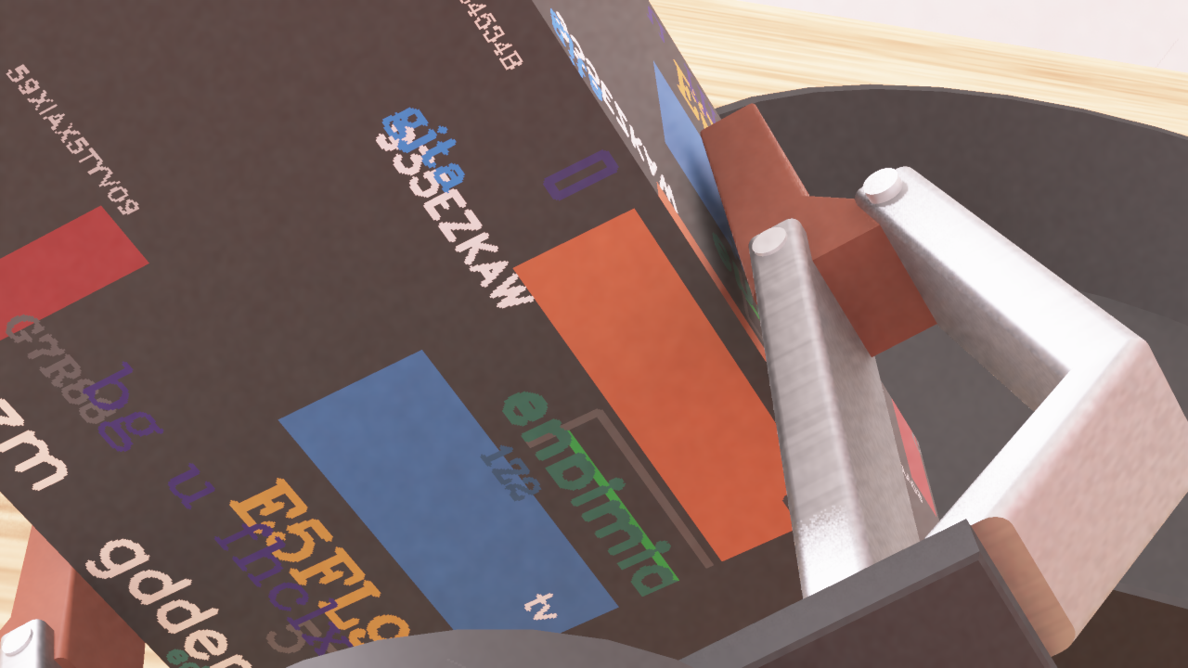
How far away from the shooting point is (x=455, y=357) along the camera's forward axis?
283mm

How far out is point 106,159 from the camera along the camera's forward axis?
0.863 feet

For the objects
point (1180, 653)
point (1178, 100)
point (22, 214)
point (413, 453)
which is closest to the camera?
point (22, 214)

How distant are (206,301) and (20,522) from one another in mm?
169

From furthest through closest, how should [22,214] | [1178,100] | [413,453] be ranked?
[1178,100] > [413,453] > [22,214]

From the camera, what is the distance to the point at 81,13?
0.252 meters

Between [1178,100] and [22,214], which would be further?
[1178,100]

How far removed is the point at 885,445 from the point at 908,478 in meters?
0.095

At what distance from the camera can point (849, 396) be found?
0.248 m

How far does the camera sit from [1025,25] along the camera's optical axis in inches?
43.39

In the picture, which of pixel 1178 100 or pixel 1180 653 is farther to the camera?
pixel 1178 100

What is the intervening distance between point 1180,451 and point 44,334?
0.454ft

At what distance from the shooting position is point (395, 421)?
289 millimetres

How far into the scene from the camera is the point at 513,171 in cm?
26.7

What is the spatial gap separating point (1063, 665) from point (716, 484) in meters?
0.153

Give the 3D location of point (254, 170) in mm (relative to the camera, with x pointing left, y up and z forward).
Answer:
(41, 20, 265)

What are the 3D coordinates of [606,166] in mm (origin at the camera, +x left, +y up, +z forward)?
(-2, 20, 267)

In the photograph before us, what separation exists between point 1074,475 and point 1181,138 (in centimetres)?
40.2

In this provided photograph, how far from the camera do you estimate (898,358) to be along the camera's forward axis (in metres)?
0.548

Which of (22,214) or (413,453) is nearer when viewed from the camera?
(22,214)

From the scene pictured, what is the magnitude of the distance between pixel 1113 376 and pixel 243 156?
0.346 ft

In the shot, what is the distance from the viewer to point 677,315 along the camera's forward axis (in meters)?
0.281

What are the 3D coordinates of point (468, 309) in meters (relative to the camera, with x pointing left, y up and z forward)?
(0.016, 0.003, 0.279)
